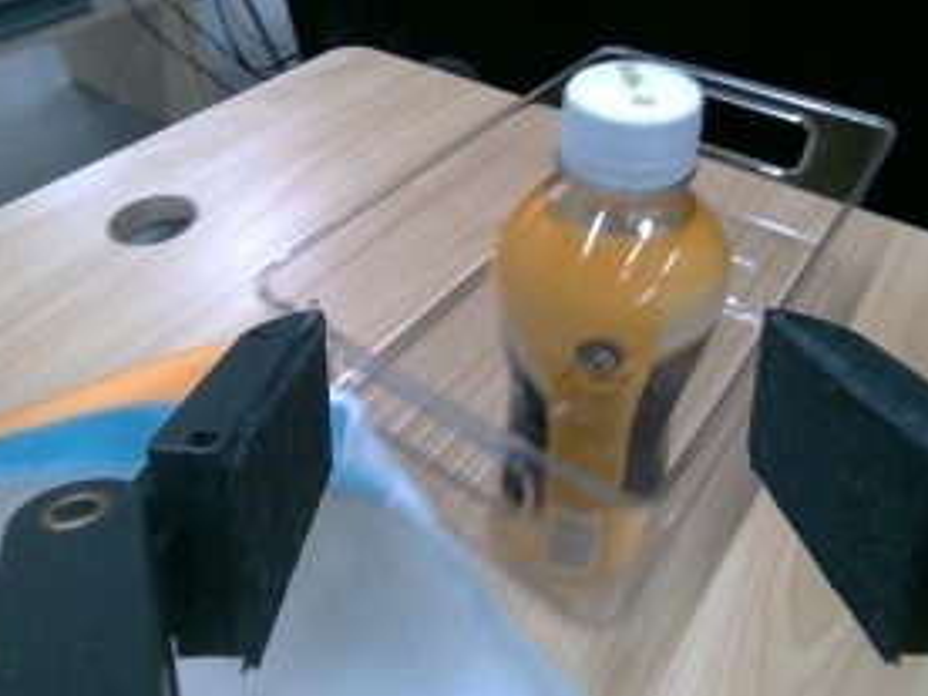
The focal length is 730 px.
The estimated width of the white cap at (633, 109) is 2.9 centimetres.
The range from the camera to the white cap at (633, 109) is 15.2 centimetres.
The camera depth at the bottle at (613, 247) is 16.8 centimetres.
